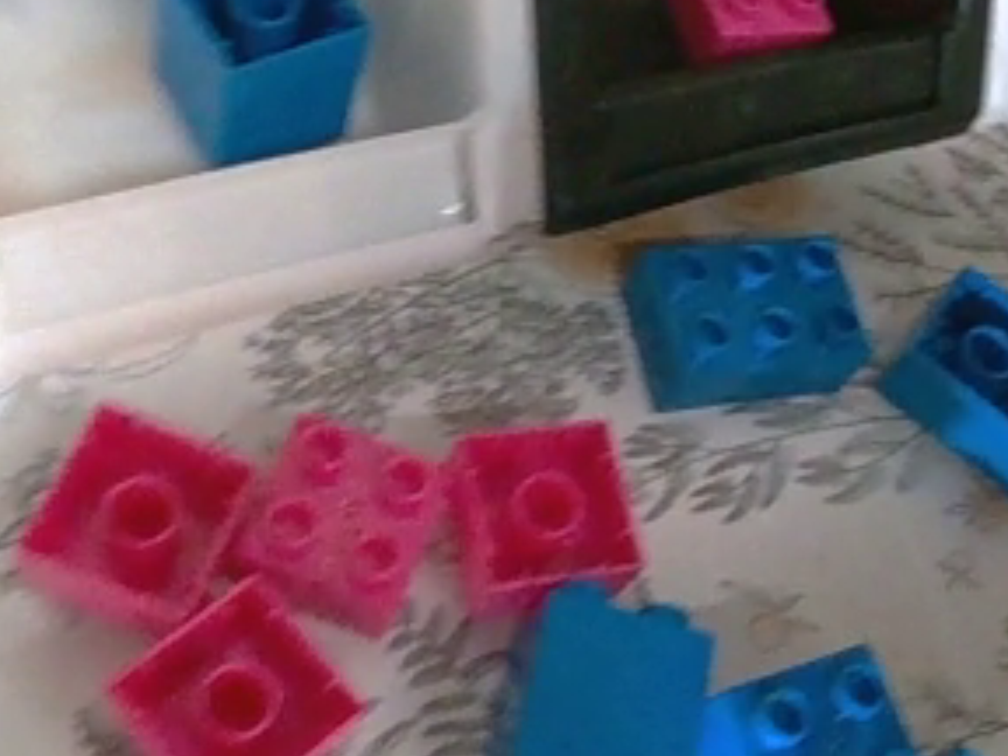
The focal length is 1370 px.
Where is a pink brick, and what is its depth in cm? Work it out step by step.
Pixel: (537, 495)
Edge pixels: (455, 532), (627, 505)
Span in pixels = sqrt((627 - 455)**2 + (532 - 505)**2) = 174 px
Actual span ~ 3.4 cm
Depth = focal length * actual span / span in pixels = 1370 * 3.4 / 174 = 26.8 cm
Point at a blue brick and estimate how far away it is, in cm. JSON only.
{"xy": [988, 372], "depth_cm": 30.4}
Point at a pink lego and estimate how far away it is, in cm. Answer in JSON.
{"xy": [236, 705], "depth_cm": 23.1}
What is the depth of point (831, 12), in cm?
35.3
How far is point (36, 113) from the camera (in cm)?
29.5
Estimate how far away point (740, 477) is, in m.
0.301
